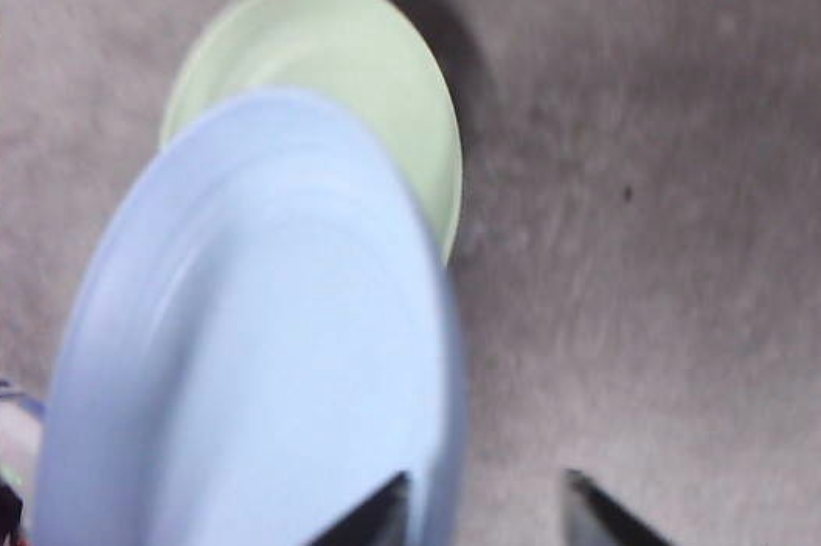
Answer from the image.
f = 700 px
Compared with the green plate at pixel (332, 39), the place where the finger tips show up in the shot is lower.
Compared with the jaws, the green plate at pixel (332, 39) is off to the left.
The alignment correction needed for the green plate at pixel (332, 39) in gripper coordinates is 8.6cm left and 9.3cm up.
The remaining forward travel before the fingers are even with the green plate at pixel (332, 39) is 28.9cm.
